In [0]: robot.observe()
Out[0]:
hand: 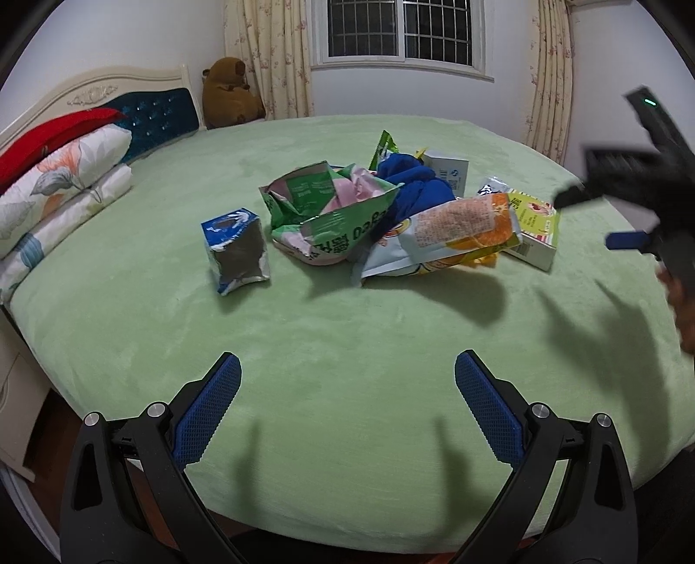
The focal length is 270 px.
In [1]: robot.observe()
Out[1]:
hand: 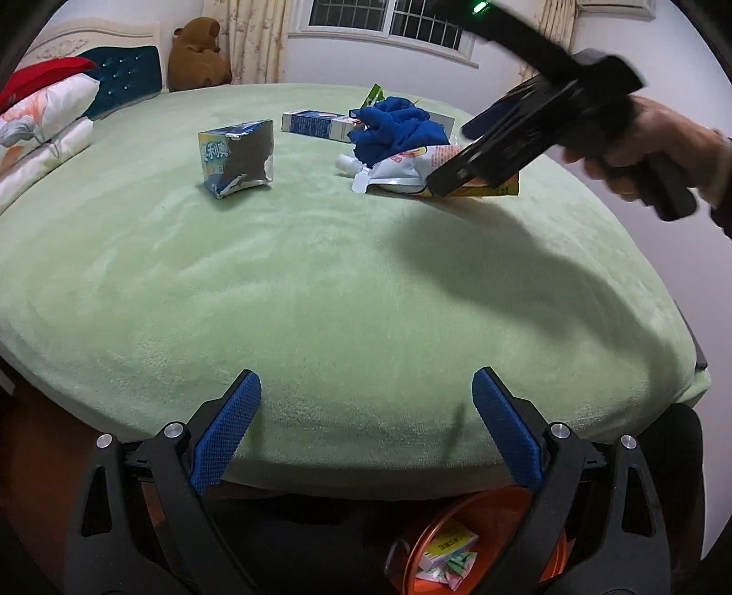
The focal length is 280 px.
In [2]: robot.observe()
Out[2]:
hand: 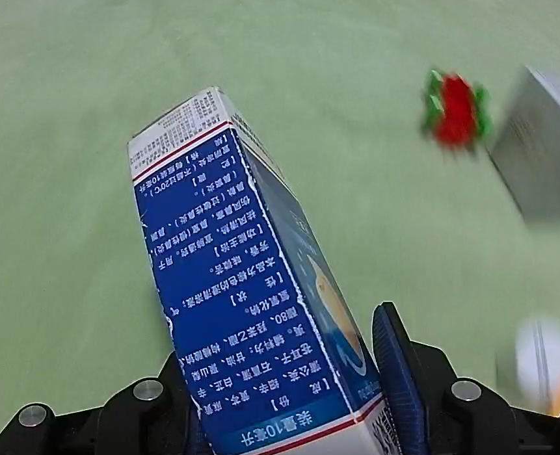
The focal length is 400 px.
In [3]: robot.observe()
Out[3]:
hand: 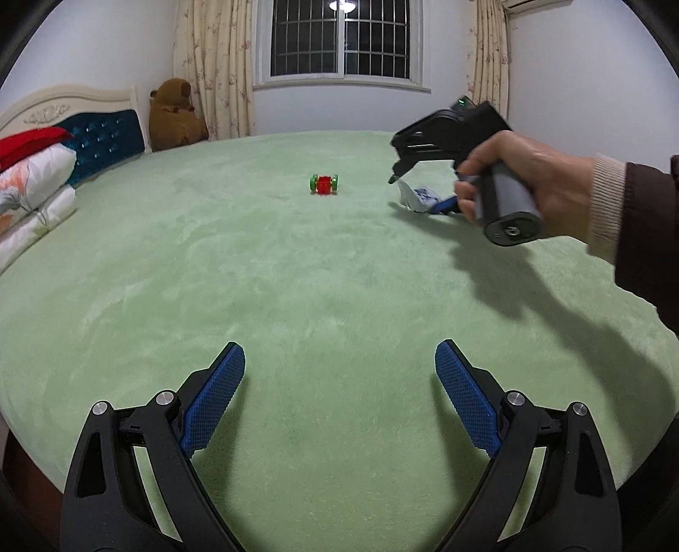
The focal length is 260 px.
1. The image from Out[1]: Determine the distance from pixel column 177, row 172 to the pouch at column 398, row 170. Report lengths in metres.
0.231 m
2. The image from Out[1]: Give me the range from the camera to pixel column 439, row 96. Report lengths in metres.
1.705 m
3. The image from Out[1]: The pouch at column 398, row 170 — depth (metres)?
0.208 m
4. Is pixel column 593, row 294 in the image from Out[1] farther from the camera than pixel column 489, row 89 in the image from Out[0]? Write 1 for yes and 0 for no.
0
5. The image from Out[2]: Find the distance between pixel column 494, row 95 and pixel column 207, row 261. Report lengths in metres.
0.261 m
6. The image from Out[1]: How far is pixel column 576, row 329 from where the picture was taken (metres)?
0.149 m
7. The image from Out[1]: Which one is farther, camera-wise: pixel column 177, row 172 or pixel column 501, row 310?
pixel column 177, row 172
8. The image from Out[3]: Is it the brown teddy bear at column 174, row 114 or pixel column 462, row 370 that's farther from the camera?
the brown teddy bear at column 174, row 114
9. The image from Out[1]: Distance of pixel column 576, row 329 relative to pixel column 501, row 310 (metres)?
0.063 m
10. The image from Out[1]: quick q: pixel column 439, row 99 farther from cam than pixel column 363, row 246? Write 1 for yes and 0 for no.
1
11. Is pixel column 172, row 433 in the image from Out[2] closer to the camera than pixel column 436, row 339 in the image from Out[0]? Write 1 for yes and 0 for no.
1
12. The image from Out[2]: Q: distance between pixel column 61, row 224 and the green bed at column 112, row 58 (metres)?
0.150 m
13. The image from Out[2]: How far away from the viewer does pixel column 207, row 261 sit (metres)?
0.087 m
